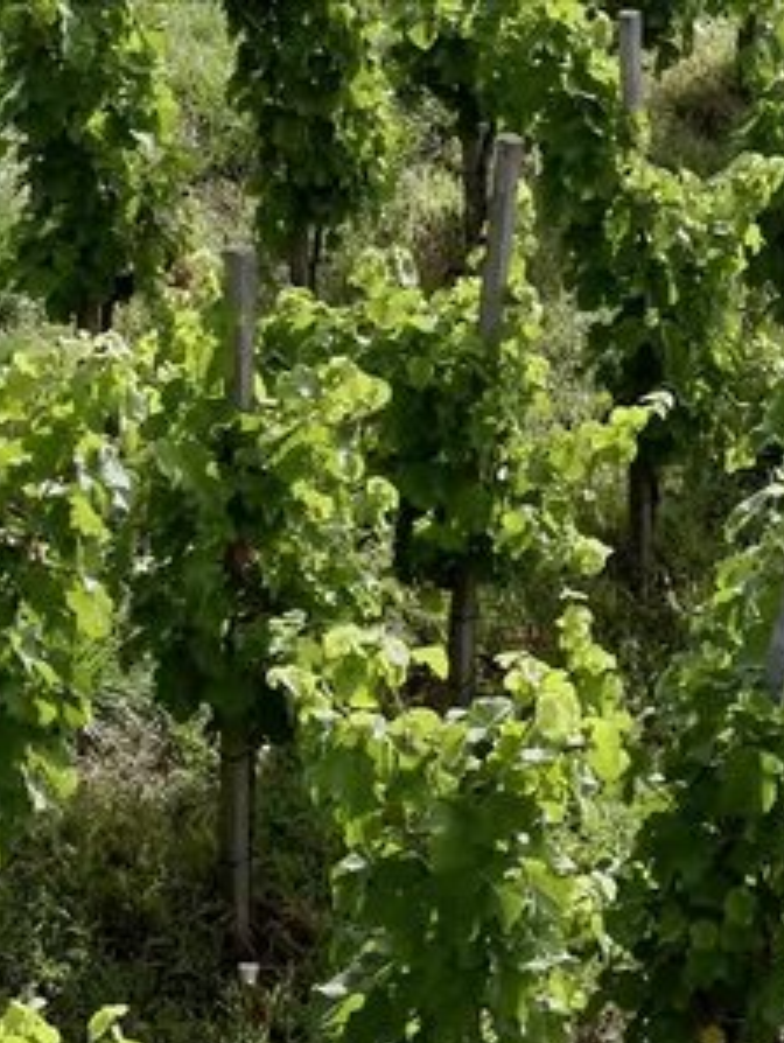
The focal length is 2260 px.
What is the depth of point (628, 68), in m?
8.445
